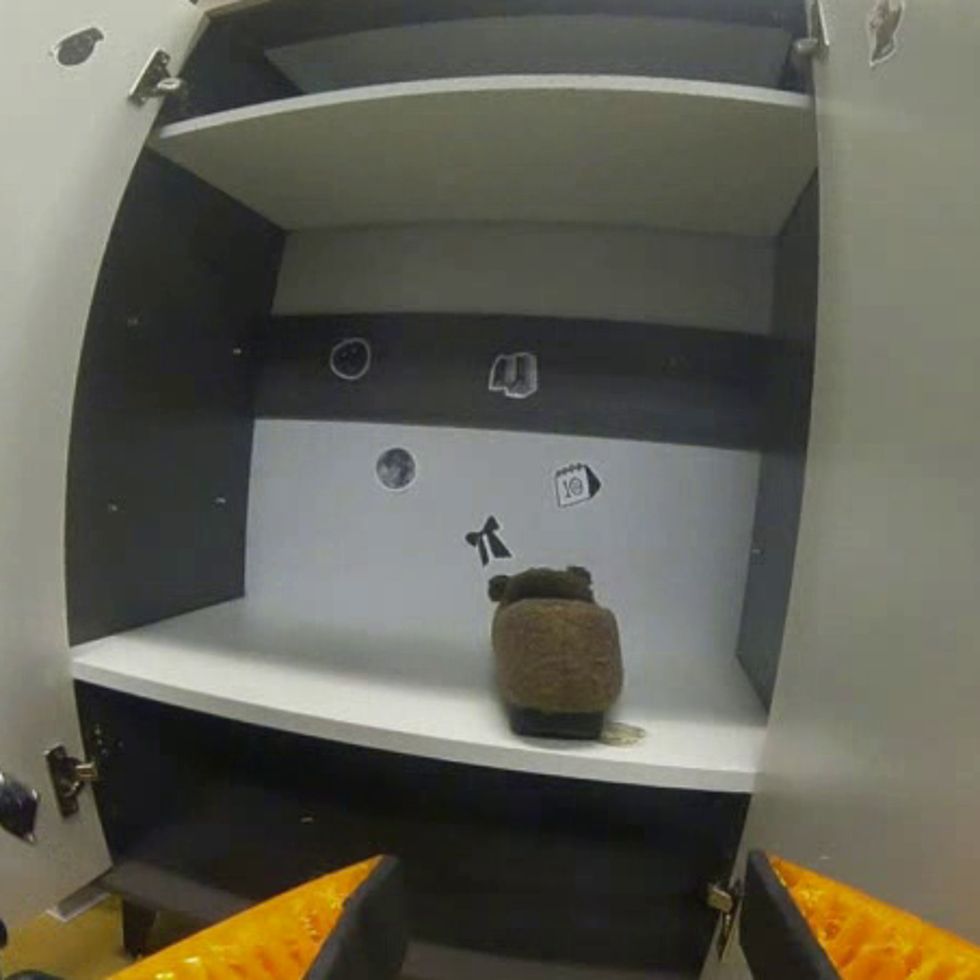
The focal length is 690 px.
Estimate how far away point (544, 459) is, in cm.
60.9
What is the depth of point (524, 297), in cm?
58.2
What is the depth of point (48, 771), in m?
0.350
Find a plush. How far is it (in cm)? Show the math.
Pixel: (550, 626)
Endpoints: (495, 659), (618, 649)
Apparent size = sqrt((618 - 495)**2 + (659 - 649)**2) = 123 px
Physical size ~ 7.0 cm
Distance from the camera = focal length * physical size / apparent size = 690 * 7.0 / 123 = 39.3 cm
